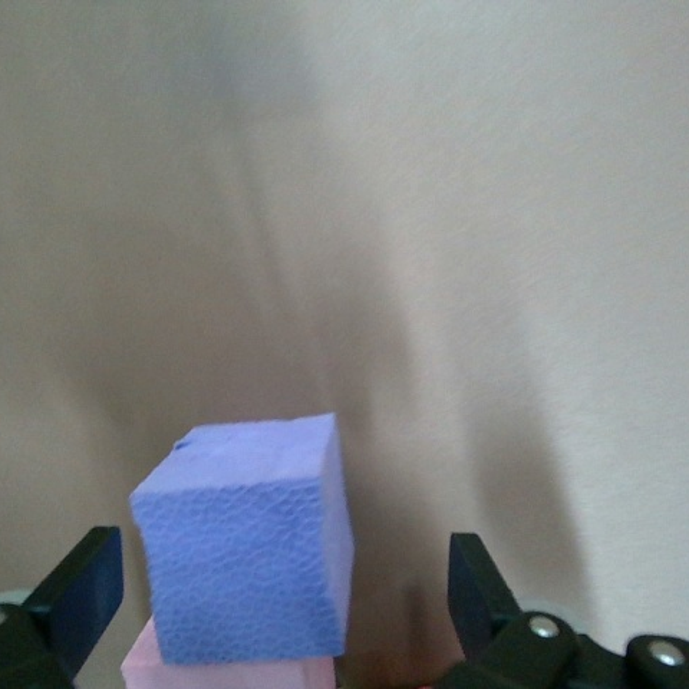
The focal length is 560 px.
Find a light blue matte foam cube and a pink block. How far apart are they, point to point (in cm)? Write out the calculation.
Light blue matte foam cube: at (241, 516), depth ≈ 16.2 cm
Pink block: at (142, 668), depth ≈ 17.6 cm
Difference in the image plane ≈ 6.3 cm
Depth difference = 17.6 − 16.2 = 1.4 cm
Total distance = √(difference in the image plane² + depth difference²) = √(6.3² + 1.4²) = 6.5 cm
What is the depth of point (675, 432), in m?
0.21
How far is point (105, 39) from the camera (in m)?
0.20
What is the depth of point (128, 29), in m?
0.20
